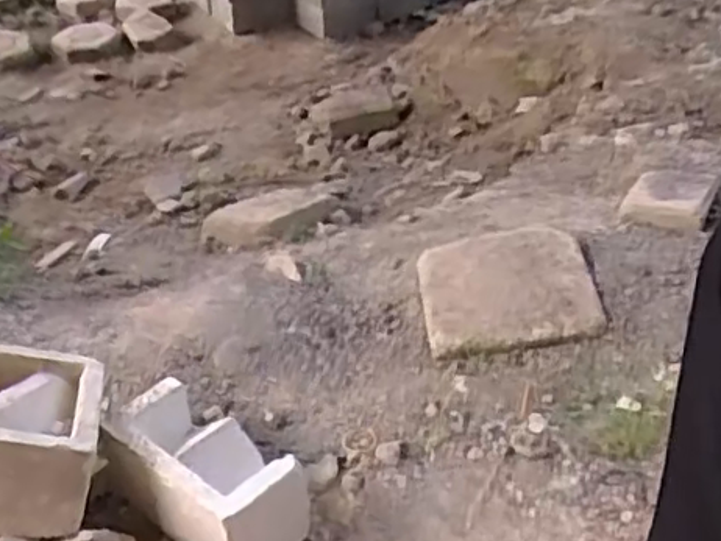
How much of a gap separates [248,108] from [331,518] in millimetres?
1589

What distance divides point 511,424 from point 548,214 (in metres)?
0.44

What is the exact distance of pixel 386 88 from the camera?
2.14 meters

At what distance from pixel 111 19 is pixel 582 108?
1.60 meters

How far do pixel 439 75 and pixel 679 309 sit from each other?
1.13m

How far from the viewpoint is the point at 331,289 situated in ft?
4.04

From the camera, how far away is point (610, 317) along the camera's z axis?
102.7cm

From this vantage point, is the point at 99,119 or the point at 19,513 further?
the point at 99,119

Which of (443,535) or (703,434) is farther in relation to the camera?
(443,535)

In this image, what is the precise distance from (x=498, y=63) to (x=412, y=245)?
0.72 metres

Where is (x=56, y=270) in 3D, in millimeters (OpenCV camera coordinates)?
(-578, 0, 1660)

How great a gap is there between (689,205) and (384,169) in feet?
2.58

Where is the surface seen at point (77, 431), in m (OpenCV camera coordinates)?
(-0.270, 0.153, 0.832)

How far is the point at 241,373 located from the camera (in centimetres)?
104.9

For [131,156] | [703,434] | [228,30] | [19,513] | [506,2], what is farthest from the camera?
[228,30]

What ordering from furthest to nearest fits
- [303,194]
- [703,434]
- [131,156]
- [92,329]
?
[131,156] > [303,194] > [92,329] > [703,434]

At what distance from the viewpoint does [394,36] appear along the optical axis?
250.5 centimetres

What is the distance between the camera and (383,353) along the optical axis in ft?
3.50

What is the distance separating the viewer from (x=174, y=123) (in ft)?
7.48

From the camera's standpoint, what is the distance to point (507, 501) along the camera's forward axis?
34.75 inches

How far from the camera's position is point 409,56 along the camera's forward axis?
2228 mm

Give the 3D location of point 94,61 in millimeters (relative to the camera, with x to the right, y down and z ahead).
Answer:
(-772, -607, 2535)
